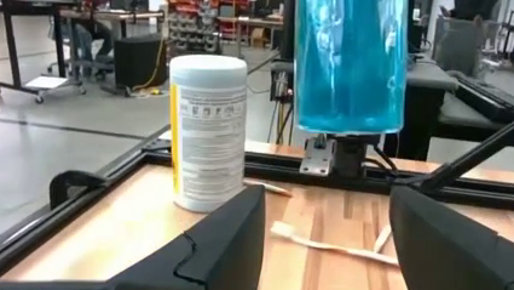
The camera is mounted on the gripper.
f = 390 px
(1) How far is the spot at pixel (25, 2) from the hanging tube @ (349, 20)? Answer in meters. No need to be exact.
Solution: 4.1 m
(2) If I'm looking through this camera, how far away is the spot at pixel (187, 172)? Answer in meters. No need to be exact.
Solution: 0.5 m
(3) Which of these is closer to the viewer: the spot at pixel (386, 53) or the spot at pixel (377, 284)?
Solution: the spot at pixel (386, 53)
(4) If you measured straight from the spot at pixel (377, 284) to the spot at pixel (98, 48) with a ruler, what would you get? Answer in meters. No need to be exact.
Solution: 4.2 m
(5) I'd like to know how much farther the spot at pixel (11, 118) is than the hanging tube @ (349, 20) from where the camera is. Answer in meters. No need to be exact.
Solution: 3.2 m
